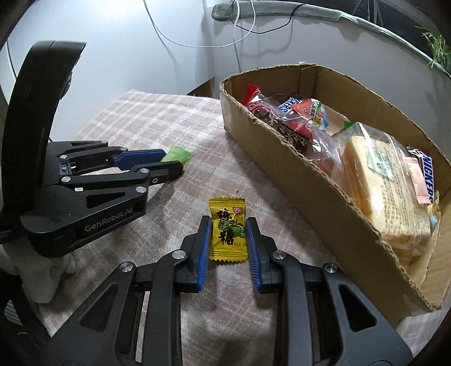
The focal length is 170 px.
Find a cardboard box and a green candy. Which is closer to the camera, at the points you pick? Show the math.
Cardboard box: pixel (282, 168), depth ≈ 11.0 cm
Green candy: pixel (180, 155), depth ≈ 17.3 cm
Depths: 11.0 < 17.3
Closer: cardboard box
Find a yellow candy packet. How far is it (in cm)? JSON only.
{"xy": [227, 239], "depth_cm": 11.4}
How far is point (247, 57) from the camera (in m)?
0.505
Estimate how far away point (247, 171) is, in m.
0.157
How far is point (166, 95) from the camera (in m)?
0.278
